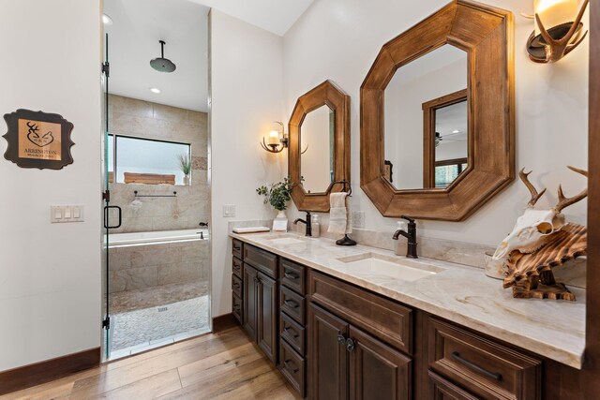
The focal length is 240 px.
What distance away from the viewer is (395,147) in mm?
1586

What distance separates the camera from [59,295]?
1.77 m

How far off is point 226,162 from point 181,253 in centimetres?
207

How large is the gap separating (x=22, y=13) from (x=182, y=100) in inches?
106

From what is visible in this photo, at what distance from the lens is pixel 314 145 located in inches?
91.0

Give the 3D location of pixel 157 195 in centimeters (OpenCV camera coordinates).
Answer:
(-258, -8, 438)

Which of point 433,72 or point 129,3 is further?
point 129,3

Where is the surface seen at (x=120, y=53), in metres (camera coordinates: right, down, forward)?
(-2.22, -1.81, 3.00)

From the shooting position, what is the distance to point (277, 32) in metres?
2.74

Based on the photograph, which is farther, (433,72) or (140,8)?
(140,8)

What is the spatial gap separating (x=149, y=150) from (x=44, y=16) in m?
2.90

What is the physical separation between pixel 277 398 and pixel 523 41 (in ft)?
7.52

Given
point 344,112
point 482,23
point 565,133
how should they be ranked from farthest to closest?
point 344,112
point 482,23
point 565,133

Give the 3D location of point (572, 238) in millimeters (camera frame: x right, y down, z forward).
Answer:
(864, 122, 771)

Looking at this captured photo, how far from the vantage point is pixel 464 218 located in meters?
1.22

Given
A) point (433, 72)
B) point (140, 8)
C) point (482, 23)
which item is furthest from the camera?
point (140, 8)

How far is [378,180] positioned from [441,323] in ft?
3.41

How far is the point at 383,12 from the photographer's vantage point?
5.34 ft

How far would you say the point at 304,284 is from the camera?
1396 mm

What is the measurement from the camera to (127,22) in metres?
2.49

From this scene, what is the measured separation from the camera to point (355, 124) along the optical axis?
1.86m

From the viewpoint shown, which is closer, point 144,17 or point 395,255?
point 395,255

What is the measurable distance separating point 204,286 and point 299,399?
8.31ft
